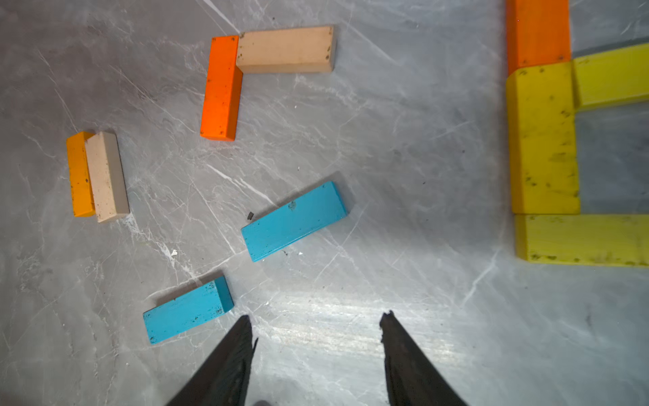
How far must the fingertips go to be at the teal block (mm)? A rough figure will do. 99 millimetres
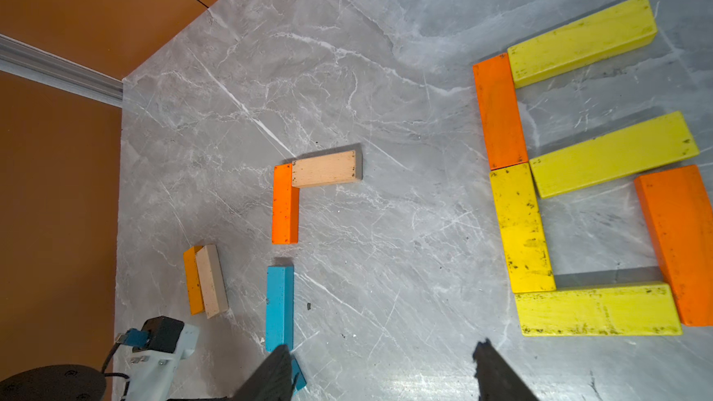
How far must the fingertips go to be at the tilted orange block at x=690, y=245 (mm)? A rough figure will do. 203 millimetres
